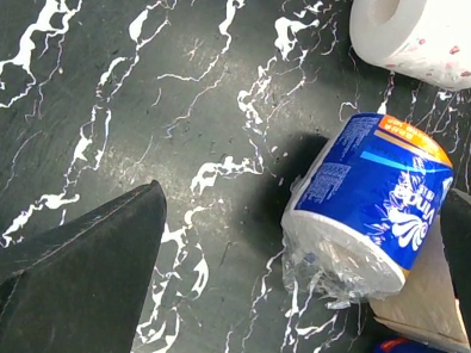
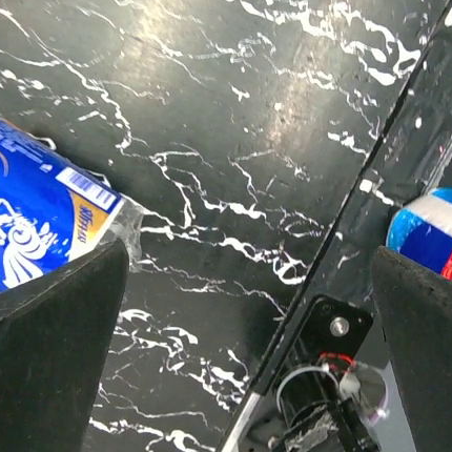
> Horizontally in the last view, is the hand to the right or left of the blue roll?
right
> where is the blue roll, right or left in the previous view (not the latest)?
right
